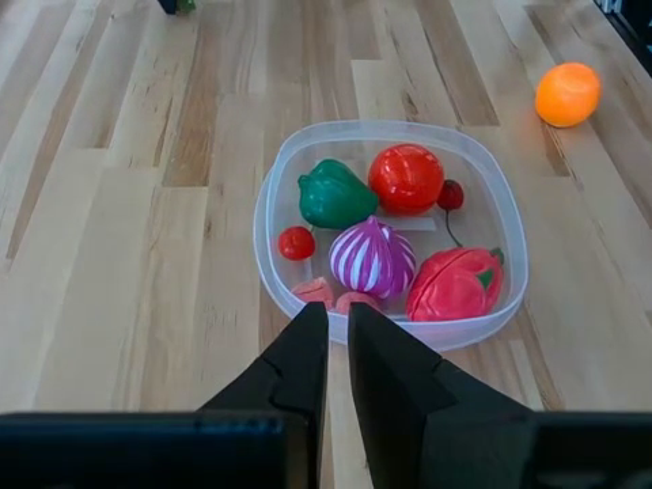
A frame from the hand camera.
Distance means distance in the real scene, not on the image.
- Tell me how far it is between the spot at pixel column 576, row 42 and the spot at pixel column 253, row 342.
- 19.9 in
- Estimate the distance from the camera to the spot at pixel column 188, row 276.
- 12.3 in
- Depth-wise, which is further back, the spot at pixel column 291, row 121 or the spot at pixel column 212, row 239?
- the spot at pixel column 291, row 121
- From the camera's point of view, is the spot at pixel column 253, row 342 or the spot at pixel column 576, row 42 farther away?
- the spot at pixel column 576, row 42
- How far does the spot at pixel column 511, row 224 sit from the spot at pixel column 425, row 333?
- 5.8 in
